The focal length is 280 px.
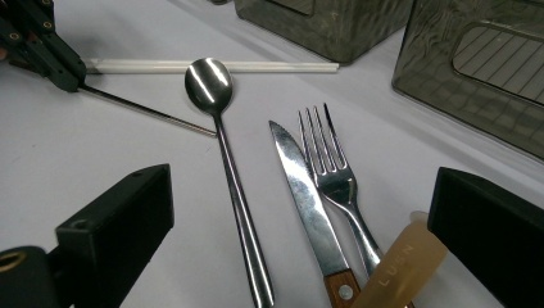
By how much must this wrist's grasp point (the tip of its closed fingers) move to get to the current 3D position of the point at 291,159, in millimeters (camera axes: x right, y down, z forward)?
(3, -3, 58)

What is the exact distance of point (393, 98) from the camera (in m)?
0.20

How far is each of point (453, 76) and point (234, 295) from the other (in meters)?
0.17

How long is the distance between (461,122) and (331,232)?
0.388ft

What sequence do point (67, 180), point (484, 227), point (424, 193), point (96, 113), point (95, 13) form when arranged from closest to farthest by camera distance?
point (484, 227) < point (424, 193) < point (67, 180) < point (96, 113) < point (95, 13)

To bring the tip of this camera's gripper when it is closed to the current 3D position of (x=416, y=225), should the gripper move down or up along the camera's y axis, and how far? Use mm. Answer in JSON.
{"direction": "down", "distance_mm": 23}

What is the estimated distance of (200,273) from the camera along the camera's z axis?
135 millimetres

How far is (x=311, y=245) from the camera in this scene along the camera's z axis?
0.455ft

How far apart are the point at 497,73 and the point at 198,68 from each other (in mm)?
223

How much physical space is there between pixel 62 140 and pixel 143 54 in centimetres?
11.4

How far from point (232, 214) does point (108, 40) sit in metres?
0.26

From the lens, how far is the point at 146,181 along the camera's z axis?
0.244 feet

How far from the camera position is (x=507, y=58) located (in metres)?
0.21

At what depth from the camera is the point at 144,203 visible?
72mm

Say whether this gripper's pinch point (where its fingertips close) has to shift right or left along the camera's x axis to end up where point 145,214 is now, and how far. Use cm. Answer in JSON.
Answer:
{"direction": "left", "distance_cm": 4.2}

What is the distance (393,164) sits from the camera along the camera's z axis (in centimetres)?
16.4

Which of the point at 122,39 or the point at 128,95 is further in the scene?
the point at 122,39

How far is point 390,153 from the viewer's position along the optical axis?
17.0 cm

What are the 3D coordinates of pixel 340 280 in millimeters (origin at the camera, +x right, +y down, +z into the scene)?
(30, 55, 122)

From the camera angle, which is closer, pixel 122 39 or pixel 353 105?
pixel 353 105

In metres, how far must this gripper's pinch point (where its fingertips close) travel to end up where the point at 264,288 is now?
0.06

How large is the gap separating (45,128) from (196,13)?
0.20m

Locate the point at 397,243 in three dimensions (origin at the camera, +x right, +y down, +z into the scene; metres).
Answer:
(0.052, 0.037, 0.115)

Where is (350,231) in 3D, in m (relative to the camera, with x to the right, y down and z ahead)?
(0.040, 0.039, 0.142)

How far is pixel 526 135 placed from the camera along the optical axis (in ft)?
0.51

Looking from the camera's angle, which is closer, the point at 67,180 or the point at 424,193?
the point at 424,193

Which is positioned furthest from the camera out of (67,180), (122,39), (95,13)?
(95,13)
